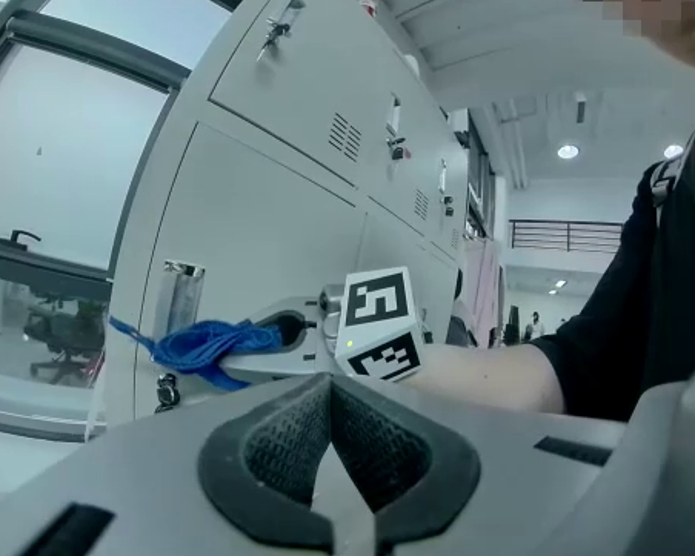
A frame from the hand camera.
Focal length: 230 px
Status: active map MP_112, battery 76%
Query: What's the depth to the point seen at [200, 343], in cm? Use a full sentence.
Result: The distance between the lens and the point seen at [200, 343] is 19.5 cm.
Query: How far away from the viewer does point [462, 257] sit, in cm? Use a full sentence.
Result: The distance between the lens and point [462, 257] is 133.0 cm.
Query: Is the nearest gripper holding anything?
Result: No, the nearest gripper's jaws appear closed with nothing held between them.
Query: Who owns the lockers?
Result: I can't tell who owns the lockers from the photo.
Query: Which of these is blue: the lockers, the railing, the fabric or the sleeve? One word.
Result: Fabric
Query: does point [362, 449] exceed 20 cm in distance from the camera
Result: No
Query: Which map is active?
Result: The active map is MP_112.
